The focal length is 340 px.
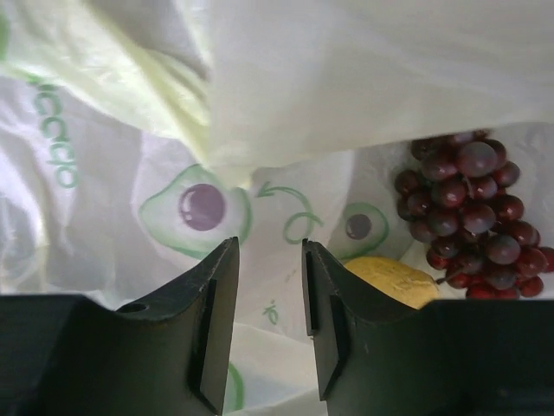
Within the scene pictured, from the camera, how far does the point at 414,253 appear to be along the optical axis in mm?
285

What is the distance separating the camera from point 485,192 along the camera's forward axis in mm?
218

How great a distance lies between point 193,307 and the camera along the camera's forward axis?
7.5cm

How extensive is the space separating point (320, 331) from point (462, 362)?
77mm

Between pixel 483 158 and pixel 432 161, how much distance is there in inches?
1.12

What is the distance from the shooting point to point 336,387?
79 millimetres

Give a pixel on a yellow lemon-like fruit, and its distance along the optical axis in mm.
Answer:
(389, 276), 246 mm

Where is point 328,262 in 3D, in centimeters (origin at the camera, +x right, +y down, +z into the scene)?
(1.7, 1.8, 11.4)

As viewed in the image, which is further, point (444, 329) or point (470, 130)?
point (470, 130)

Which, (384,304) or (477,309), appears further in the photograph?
(384,304)

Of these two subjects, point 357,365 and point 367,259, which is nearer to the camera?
point 357,365

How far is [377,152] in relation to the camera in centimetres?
26.0

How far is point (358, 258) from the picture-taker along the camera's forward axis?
0.897ft

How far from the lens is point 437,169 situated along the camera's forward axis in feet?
0.691

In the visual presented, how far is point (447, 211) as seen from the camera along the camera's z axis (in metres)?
0.224

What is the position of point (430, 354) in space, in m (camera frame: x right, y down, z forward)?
(0.017, 0.016, 0.037)

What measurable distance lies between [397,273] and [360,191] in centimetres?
6.9

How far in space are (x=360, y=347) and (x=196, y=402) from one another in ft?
0.156
